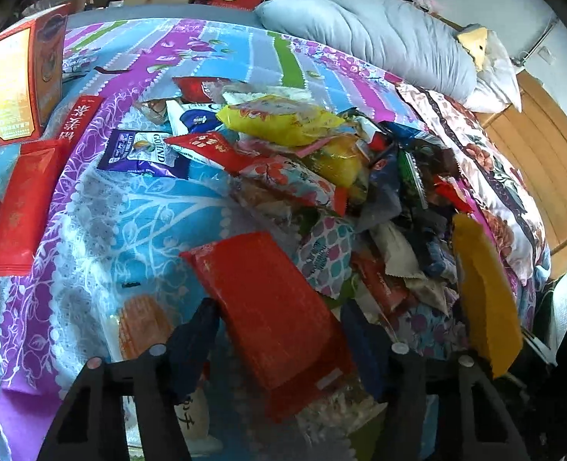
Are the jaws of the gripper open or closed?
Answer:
They are open.
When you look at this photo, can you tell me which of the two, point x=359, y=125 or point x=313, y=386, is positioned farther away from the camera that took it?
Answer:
Point x=359, y=125.
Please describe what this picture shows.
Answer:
A dark gripper is positioned over a red packet beside a heap of colourful wrapped packets on a patterned bedspread.
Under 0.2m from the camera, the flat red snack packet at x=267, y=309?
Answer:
Yes.
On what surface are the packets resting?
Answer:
The packets are resting on a bed covered with a colourful patterned bedspread.
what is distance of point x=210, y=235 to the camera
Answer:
0.158m.
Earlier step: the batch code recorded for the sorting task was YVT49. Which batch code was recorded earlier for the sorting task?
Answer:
YVT49
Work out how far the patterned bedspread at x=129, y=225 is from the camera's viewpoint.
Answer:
0.137m.
